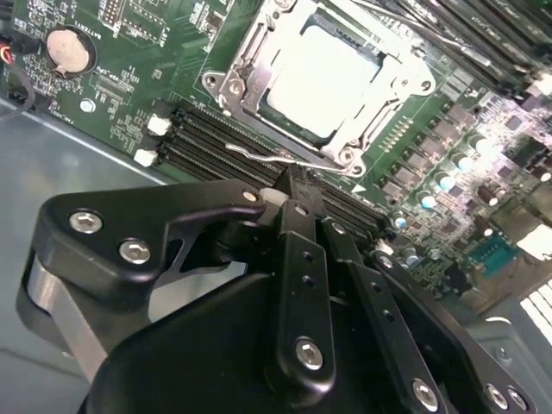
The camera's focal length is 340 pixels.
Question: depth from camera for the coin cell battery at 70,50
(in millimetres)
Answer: 164

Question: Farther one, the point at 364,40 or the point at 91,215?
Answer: point at 364,40

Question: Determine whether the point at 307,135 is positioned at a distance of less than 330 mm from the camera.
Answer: Yes.

